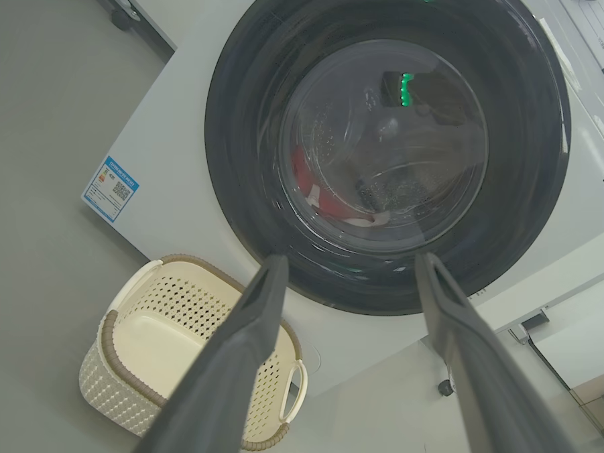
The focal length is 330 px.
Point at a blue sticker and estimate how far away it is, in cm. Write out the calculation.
Location: (113, 187)
Opposite edges: (94, 177), (127, 201)
Size in the image = √((127 − 94)² + (201 − 177)²) = 41 px
Actual size ≈ 6.0 cm
Depth = focal length × actual size / size in the image = 330 × 6.0 / 41 = 48.3 cm
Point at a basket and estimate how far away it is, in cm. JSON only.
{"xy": [175, 299], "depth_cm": 50.7}
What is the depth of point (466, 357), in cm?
6.9
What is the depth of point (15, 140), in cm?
55.0
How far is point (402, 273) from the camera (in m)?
0.478
